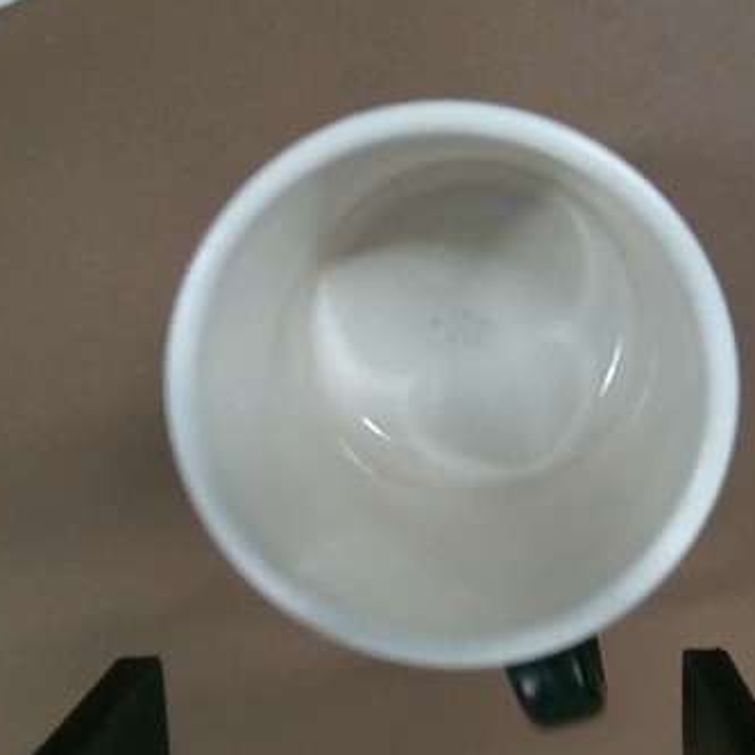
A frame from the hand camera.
To aim at the cup, where should the TCP go, across and up or down? Measure in meters.
Answer:
right by 0.003, then up by 0.051
Distance from the jaw tips to the handle along the approach axis? Measure in meters. Just the number.
Answer:
0.024
how far forward along the approach axis is the cup relative to the finger tips
Measure in meters. Just the number.
Answer:
0.061
Left or right of the claw is the handle?
Answer:
right
To aim the TCP right at the handle, is that up or down in the image?
Answer:
down
